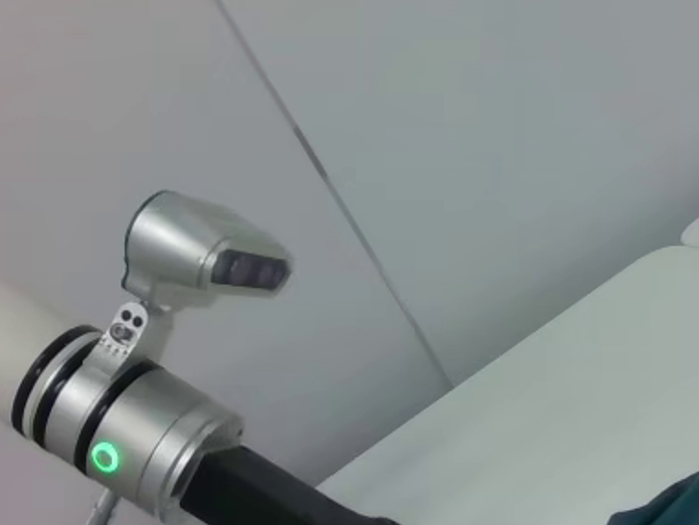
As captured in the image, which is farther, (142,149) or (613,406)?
(142,149)

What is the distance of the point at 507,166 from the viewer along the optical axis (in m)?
0.876

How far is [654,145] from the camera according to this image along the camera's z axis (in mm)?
895

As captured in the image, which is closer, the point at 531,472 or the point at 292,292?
the point at 531,472

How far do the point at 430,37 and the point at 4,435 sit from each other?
16.46 inches

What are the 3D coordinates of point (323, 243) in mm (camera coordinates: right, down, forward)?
(-20, -15, 861)

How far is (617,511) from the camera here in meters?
0.586

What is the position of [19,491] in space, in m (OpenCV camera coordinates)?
(-0.229, 0.160, 0.801)

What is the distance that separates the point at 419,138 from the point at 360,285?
123 mm

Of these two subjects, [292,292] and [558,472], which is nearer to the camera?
[558,472]

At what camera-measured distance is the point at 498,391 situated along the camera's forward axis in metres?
0.802

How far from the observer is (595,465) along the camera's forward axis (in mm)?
637

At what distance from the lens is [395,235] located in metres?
0.871

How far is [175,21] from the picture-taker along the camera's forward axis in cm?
80.8

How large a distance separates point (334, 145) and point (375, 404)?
0.687 ft

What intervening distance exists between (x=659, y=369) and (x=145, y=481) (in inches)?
13.47

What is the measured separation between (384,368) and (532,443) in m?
0.209

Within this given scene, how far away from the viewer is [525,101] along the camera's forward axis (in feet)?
2.848

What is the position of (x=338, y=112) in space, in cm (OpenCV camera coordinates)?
(-0.8, -11.2, 84.4)

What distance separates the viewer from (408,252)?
87.6 centimetres

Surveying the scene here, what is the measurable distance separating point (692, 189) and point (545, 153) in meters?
0.135
